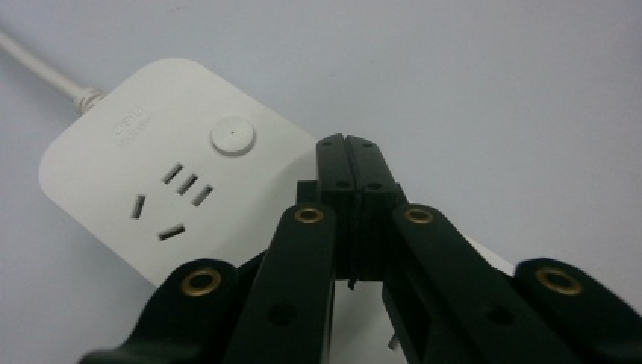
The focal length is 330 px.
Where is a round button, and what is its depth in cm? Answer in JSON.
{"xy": [232, 137], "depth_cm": 11.2}
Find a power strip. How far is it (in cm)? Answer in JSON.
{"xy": [143, 189], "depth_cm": 10.4}
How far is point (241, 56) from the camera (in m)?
0.17
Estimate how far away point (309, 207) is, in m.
0.08
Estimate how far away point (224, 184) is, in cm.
10.7
